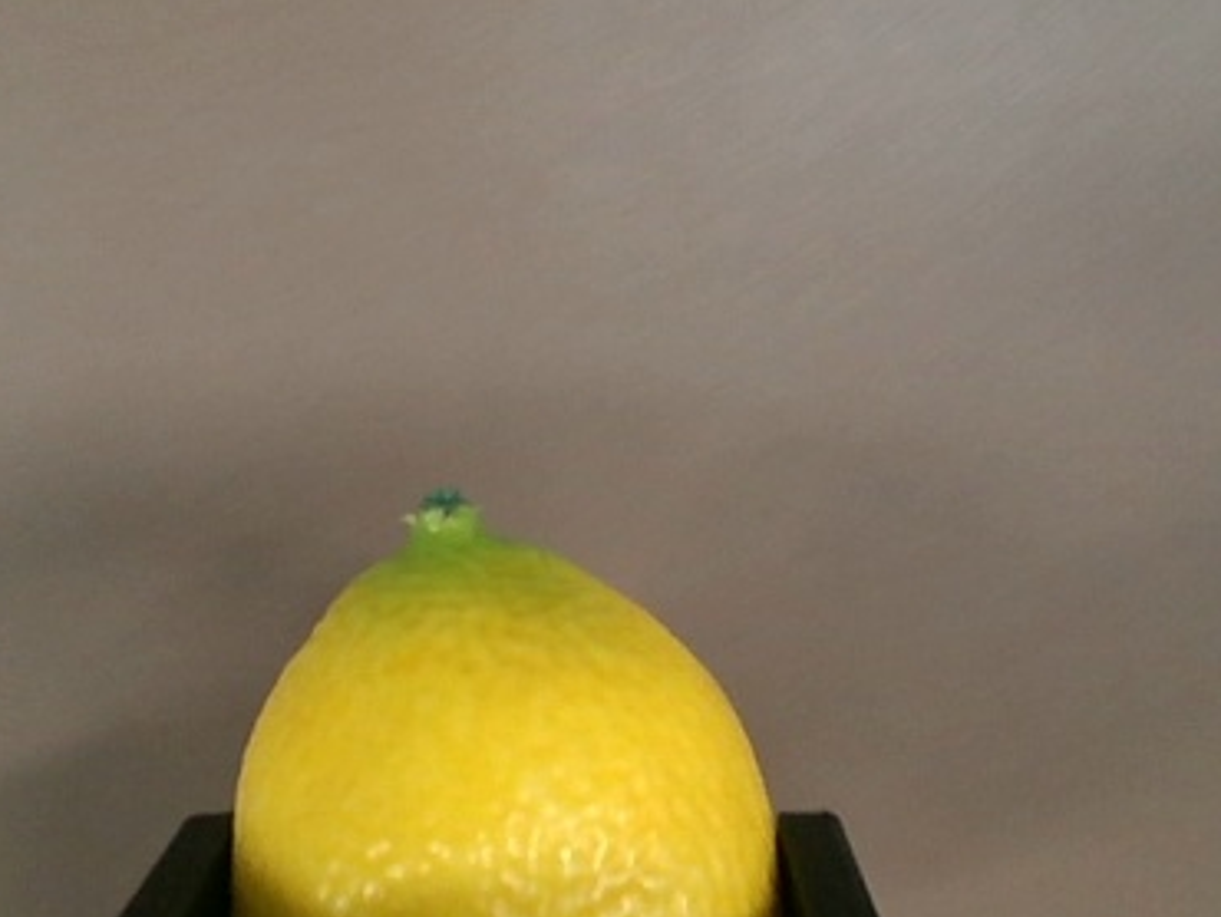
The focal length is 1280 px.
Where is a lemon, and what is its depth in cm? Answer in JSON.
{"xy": [506, 842], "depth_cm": 11.7}
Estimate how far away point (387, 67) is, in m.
0.221
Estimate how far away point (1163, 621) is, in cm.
23.6
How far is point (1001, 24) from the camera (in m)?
0.224
